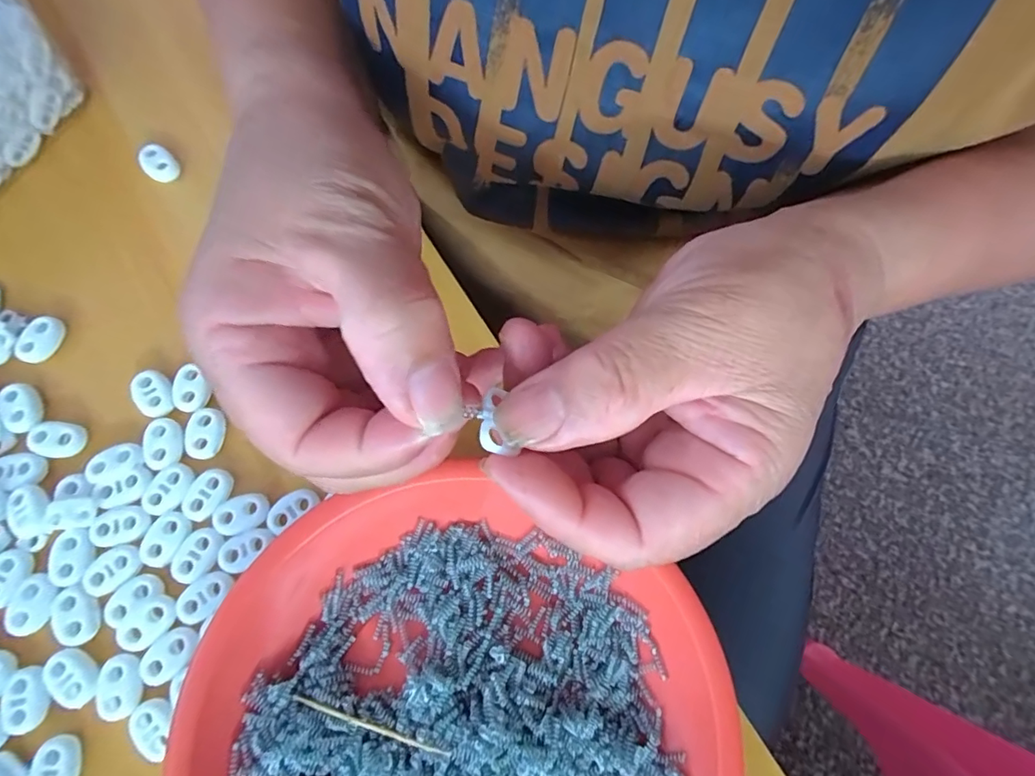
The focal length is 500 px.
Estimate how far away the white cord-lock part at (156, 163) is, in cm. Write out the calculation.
Endpoints: (141, 147), (177, 180)
True size ≈ 2.5 cm
Size in the image = √((177 - 141)² + (180 - 147)²) = 49 px
Depth = focal length × true size / size in the image = 500 × 2.5 / 49 = 25.5 cm
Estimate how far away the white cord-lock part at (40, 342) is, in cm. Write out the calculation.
Endpoints: (16, 340), (64, 339)
True size ≈ 2.2 cm
Size in the image = √((64 - 16)² + (340 - 339)²) = 48 px
Depth = focal length × true size / size in the image = 500 × 2.2 / 48 = 22.9 cm
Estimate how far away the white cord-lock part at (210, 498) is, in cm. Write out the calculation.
Endpoints: (184, 514), (228, 472)
True size ≈ 2.6 cm
Size in the image = √((228 - 184)² + (514 - 472)²) = 61 px
Depth = focal length × true size / size in the image = 500 × 2.6 / 61 = 21.3 cm
